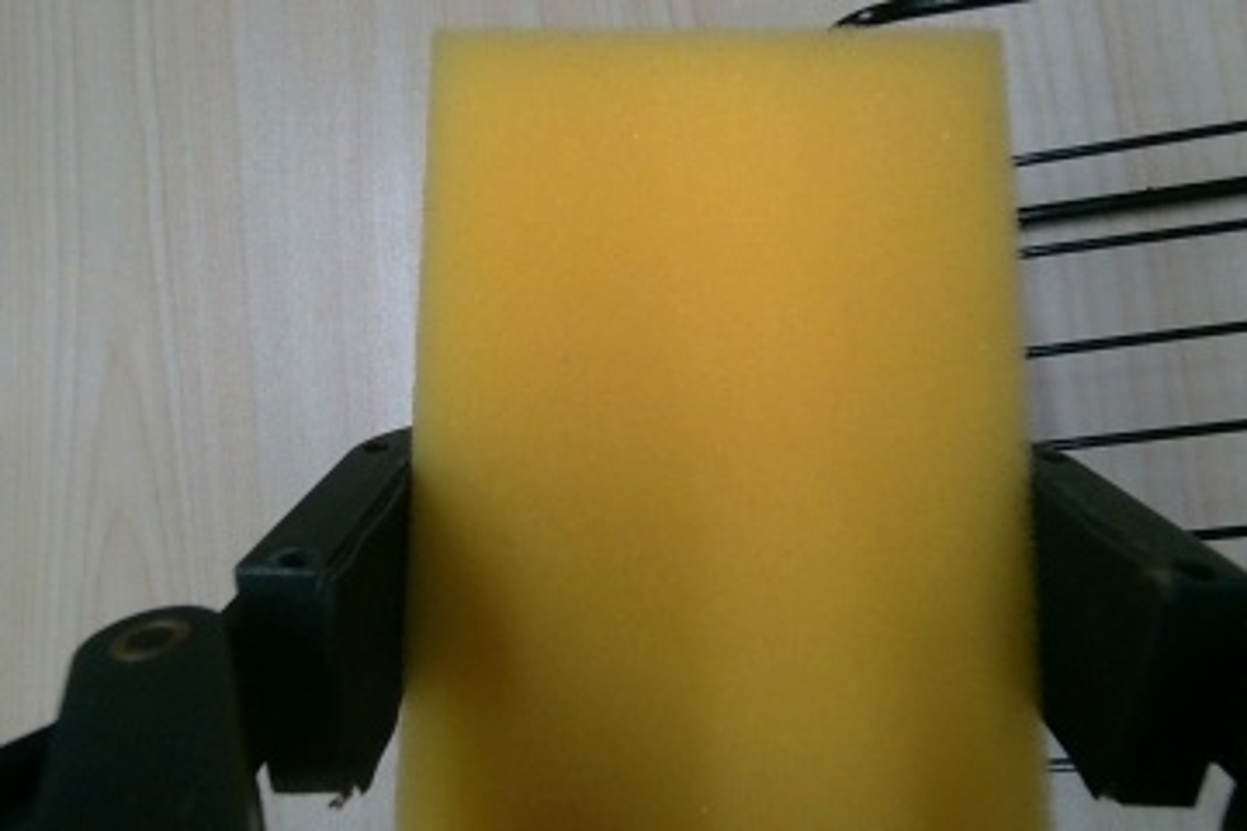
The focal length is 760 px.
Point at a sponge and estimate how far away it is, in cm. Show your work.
Pixel: (722, 614)
Opposite edges: (417, 431), (1020, 431)
Apparent size = 1020 − 417 = 603 px
True size ≈ 6.5 cm
Depth = focal length × true size ÷ apparent size = 760 × 6.5 ÷ 603 = 8.2 cm
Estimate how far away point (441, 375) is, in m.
0.08
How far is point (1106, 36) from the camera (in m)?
0.17
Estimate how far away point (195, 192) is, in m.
0.19
